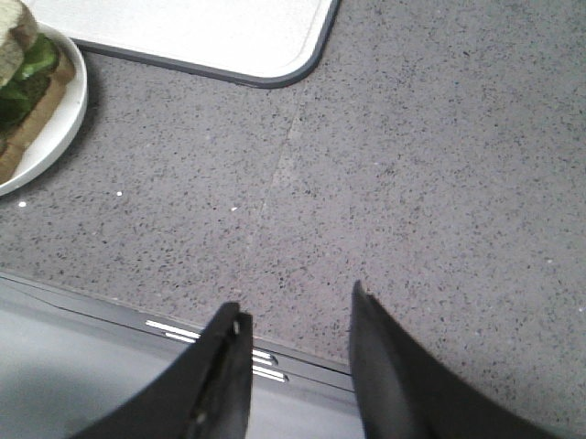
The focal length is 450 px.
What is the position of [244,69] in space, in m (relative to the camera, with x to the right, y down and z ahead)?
(-0.038, -0.116, 0.377)

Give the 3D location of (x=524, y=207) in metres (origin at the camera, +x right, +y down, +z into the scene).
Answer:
(0.165, -0.001, 0.320)

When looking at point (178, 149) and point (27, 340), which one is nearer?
point (178, 149)

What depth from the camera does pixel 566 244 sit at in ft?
1.008

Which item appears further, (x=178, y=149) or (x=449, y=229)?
(x=178, y=149)

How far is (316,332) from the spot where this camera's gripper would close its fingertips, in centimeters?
18.0

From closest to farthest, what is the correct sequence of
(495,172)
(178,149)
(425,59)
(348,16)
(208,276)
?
(208,276) → (495,172) → (178,149) → (425,59) → (348,16)

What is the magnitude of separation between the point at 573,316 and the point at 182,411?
29.5 cm

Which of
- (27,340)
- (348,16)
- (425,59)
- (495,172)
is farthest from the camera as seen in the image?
(27,340)

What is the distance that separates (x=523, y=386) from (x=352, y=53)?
0.919ft

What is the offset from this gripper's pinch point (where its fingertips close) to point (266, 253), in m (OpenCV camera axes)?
(-0.019, -0.001, 0.198)

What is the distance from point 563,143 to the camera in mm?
341

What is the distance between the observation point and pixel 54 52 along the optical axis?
0.370m

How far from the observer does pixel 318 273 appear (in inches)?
12.08

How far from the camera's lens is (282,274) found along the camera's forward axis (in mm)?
308

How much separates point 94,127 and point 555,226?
13.93 inches

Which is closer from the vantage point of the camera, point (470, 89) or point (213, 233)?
point (213, 233)

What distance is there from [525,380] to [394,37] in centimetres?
28.5

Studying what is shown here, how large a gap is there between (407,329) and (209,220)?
0.155 metres

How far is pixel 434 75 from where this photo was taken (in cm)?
37.4

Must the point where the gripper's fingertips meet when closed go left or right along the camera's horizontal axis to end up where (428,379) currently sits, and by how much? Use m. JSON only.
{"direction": "right", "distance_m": 0.020}

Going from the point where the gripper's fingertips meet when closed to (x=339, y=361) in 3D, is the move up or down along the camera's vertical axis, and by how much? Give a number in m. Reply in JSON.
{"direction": "down", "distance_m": 0.063}

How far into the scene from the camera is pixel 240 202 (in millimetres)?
333

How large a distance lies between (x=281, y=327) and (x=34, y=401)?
3.578 ft

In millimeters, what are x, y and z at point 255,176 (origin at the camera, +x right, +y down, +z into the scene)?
(-27, -24, 342)

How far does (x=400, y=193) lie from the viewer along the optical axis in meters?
0.330

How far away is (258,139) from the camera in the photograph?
356mm
